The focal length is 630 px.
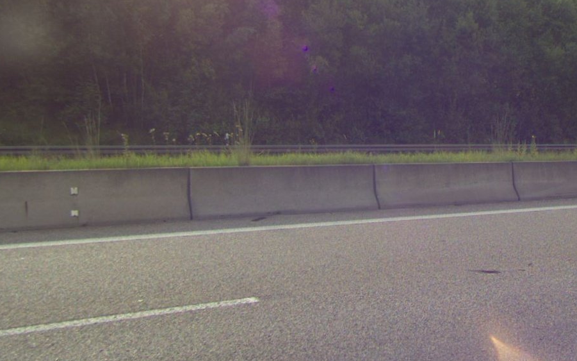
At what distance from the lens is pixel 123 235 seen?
8.76 metres

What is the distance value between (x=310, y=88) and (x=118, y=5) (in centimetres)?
1080

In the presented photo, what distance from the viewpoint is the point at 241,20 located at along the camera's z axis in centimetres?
3340

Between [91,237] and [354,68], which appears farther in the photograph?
[354,68]

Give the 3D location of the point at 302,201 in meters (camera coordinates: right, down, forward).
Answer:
(0.26, 0.34, 11.17)

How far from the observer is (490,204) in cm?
1182

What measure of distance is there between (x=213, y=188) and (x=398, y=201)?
3574 millimetres

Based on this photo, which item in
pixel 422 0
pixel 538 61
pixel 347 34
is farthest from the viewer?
pixel 538 61

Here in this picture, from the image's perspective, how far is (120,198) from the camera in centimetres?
1006

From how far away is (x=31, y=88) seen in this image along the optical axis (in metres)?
32.0

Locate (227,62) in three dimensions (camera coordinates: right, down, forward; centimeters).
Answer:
(-313, -598, 3343)

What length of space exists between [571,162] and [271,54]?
21271 millimetres

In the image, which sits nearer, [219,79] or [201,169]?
[201,169]

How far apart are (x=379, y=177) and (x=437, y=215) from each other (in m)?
2.01

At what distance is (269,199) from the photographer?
36.1 ft

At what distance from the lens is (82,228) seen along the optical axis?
918 centimetres

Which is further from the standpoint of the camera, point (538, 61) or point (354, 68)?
point (538, 61)

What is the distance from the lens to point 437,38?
36.6m

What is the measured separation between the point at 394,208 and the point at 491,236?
289cm

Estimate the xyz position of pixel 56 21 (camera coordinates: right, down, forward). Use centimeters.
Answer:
(-1034, -691, 2934)

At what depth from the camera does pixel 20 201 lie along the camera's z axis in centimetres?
956

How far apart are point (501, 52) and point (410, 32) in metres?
6.97

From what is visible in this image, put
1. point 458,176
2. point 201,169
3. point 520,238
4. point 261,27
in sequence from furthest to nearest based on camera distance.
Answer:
point 261,27 > point 458,176 > point 201,169 > point 520,238
